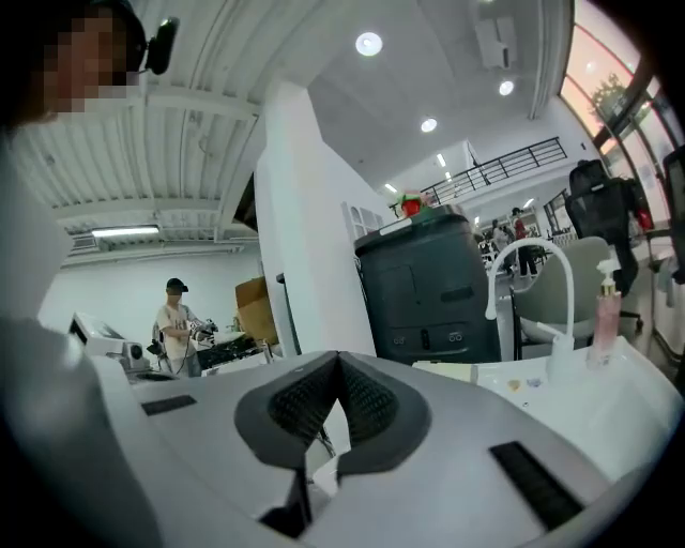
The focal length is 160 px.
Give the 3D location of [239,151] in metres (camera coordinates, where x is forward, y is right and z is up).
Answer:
(1.373, -1.143, 1.326)

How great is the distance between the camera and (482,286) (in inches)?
19.43

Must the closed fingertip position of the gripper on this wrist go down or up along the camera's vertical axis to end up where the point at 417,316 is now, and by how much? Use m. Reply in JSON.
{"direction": "down", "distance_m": 0.134}

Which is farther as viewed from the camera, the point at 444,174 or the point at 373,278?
the point at 444,174

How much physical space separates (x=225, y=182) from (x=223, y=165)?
0.26 m

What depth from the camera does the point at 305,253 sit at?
0.57 m

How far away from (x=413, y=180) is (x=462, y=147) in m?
2.04

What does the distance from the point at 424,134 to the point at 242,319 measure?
242.84 inches

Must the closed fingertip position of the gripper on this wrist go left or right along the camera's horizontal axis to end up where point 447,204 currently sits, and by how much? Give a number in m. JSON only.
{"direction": "right", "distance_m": 0.392}

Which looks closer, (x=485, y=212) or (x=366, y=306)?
(x=366, y=306)

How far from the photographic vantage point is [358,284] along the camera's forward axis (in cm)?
71.3

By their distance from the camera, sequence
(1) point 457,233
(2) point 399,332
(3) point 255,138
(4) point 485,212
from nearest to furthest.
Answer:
(1) point 457,233 < (2) point 399,332 < (3) point 255,138 < (4) point 485,212

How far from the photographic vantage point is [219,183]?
6.306 feet

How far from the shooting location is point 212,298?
310.4cm

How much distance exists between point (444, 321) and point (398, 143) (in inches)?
219.07

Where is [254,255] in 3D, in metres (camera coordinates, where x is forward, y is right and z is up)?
(4.030, -2.367, 0.422)

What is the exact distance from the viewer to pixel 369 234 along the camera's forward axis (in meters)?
0.68

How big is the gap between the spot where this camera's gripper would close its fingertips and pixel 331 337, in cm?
48.1

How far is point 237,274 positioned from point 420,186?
6403mm

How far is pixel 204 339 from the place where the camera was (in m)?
1.22

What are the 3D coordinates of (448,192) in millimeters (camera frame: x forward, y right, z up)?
(4588, 3603, 2669)

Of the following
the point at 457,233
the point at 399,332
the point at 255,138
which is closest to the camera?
the point at 457,233

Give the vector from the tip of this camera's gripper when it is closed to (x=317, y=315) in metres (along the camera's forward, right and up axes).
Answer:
(0.445, -0.081, -0.102)

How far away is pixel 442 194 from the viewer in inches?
185.63

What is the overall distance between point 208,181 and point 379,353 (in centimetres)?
294.0

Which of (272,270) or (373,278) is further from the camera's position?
(272,270)

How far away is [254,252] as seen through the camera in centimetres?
403.4
